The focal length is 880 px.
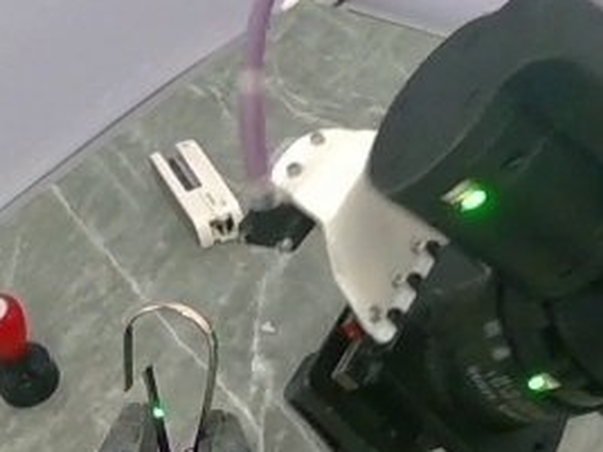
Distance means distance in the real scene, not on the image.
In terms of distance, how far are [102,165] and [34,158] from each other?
0.194 ft

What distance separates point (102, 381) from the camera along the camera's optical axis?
0.564 meters

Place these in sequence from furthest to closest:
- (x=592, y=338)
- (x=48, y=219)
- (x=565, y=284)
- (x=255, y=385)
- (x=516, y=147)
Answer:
(x=48, y=219) → (x=255, y=385) → (x=592, y=338) → (x=565, y=284) → (x=516, y=147)

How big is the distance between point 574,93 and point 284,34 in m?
0.652

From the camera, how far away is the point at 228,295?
608mm

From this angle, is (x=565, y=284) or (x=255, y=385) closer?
(x=565, y=284)

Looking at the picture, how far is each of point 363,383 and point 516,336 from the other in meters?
0.054

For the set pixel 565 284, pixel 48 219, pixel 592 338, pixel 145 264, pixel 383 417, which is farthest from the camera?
pixel 48 219

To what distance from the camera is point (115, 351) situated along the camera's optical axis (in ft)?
1.911

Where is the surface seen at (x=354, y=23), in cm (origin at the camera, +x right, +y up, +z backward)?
(4.7, 18.5, -84.8)

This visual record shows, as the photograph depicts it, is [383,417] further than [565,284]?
Yes

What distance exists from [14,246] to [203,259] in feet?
0.513

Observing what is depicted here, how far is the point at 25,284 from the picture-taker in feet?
2.099

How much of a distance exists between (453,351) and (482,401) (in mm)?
20

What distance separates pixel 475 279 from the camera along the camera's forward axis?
317mm

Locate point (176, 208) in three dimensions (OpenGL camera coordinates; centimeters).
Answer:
(-9.5, 1.3, -66.6)

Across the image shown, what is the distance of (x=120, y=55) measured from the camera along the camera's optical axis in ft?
2.528

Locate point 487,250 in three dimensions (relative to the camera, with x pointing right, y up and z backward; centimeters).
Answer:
(5.0, -0.7, -24.5)

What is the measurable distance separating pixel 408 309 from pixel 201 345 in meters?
0.281

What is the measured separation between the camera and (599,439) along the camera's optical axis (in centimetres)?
49.5

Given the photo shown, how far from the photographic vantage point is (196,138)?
2.445 feet

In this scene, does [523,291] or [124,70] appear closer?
[523,291]

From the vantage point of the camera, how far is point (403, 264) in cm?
32.2
